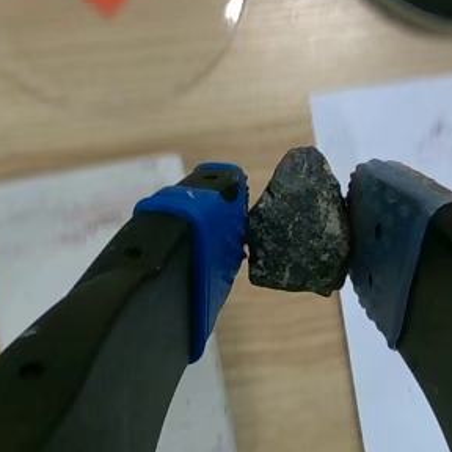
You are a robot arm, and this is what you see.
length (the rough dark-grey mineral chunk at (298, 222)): 3.1 centimeters.
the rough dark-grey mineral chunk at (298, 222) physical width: 2.1 centimeters.
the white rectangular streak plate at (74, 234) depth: 17.5 centimeters.
